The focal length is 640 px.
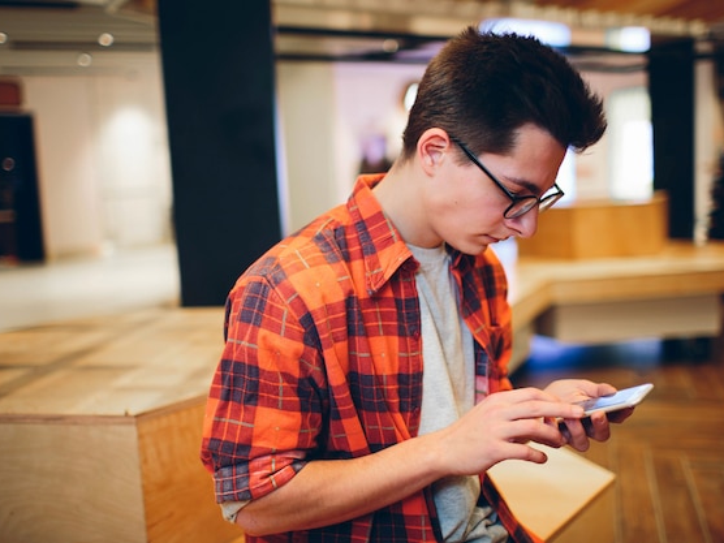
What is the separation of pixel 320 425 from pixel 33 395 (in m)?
0.95

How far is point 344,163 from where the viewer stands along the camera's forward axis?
9.19m

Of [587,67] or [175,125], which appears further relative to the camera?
[587,67]

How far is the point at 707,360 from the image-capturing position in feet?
13.8

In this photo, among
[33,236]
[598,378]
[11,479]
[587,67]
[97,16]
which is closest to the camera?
[11,479]

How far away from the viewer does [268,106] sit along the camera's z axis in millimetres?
2394

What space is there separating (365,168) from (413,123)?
7.37 metres

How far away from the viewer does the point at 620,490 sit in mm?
2552

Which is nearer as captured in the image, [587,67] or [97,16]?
[97,16]

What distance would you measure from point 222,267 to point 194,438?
1173 mm

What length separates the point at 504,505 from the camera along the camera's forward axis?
3.77 feet

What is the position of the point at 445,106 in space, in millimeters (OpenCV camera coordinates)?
(122, -241, 931)

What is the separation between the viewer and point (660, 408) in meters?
3.41

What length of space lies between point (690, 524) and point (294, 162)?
15.5 ft

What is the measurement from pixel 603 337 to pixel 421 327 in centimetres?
342

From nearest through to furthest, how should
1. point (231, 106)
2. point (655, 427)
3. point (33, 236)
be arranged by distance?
point (231, 106) → point (655, 427) → point (33, 236)

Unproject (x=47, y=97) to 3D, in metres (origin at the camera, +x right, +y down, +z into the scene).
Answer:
(-4.39, -2.43, 8.85)

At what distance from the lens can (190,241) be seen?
2576 millimetres

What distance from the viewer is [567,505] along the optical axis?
5.16 feet

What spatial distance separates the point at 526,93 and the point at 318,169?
211 inches

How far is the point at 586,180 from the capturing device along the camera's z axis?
1077 centimetres

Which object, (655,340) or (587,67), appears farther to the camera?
(587,67)

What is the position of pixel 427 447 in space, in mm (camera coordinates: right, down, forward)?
(89, 237, 862)
